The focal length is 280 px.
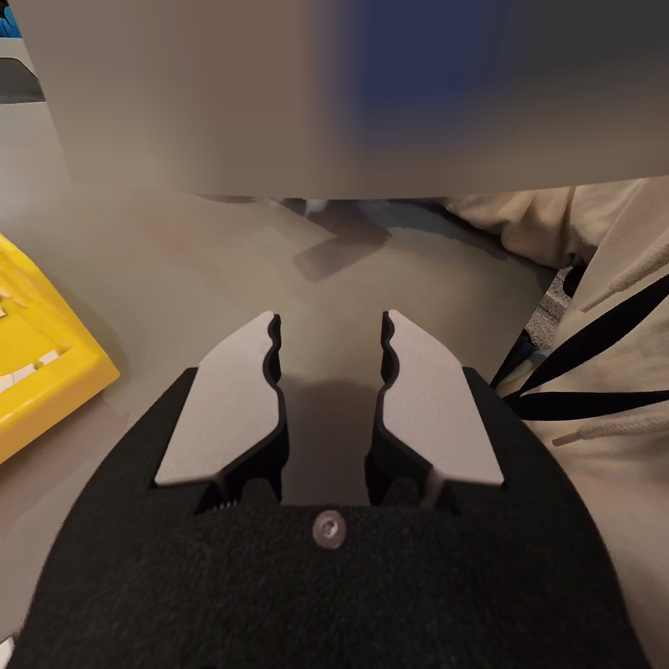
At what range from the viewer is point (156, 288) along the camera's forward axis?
0.234 m

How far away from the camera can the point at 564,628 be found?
39mm

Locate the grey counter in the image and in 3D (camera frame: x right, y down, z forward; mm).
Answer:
(181, 253), at (-142, -75, 260)

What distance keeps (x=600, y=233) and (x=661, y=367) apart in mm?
217

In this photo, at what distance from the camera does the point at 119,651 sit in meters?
0.037

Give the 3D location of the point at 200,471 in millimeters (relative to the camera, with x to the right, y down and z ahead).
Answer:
(-29, 30, 62)

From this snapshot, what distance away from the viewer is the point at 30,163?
27.5 cm

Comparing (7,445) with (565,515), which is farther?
(7,445)

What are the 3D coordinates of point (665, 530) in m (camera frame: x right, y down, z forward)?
(0.178, 0.105, 0.151)

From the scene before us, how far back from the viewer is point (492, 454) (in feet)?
0.214

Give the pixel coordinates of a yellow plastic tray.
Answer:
(43, 362)

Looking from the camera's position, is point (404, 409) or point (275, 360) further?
point (275, 360)

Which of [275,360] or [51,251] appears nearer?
[275,360]

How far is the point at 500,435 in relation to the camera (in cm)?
7.0

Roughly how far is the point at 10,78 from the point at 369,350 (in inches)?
21.31

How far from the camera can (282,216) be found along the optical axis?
32.3cm

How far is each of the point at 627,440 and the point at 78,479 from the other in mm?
328

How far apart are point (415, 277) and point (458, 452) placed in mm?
278

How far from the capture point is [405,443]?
2.66 inches
